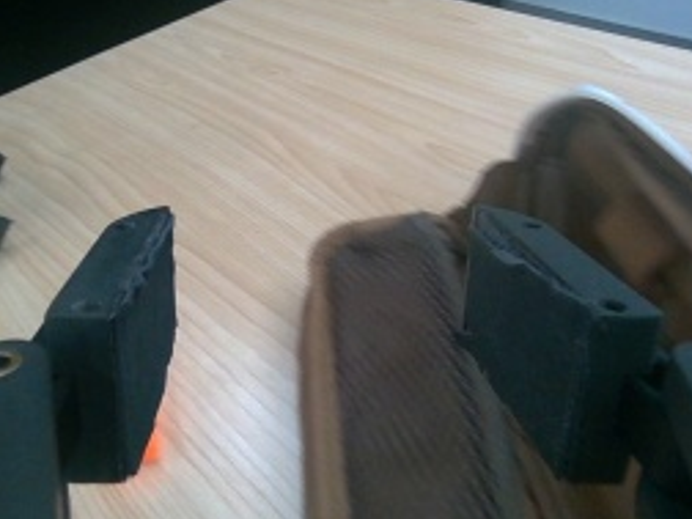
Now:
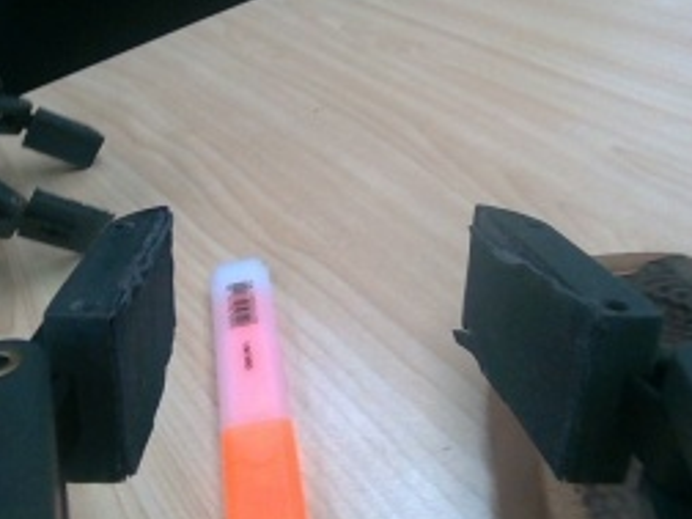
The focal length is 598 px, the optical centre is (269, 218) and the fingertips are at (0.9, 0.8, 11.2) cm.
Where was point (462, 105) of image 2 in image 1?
[313, 116]
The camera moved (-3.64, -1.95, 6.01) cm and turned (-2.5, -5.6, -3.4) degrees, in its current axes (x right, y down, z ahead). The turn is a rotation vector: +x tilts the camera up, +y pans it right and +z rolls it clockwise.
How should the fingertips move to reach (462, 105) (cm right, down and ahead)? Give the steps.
Match in image 1: (313, 116)
Lens distortion: small
Without the rotation = (313, 116) rotated by (2.5, 5.6, 3.4) degrees = (380, 92)
Parallax in x = 380 − 462 = -82 px
Pixels from centre = 380 − 269 = 111 px
Depth = (focal length × move right − pixels from centre × move ahead) ÷ parallax = (598 × (-3.64) − 111 × 6.01) ÷ (-82) = (-2176.72 − 667.11) ÷ (-82) = -2843.83 ÷ (-82) = 34.7 cm
Right of the camera = (x − centre x) × depth ÷ focal length = (462 − 269) × 34.7 ÷ 598 = 11.2 cm
Down from the camera = (y − centre y) × depth ÷ focal length = (105 − 218) × 34.7 ÷ 598 = -6.6 cm
Offset = (right, down, depth) − fingertips = (11.2, -6.6, 34.7) − (0.9, 0.8, 11.2) = (10.3, -7.4, 23.5) cm
Between the fingers? no
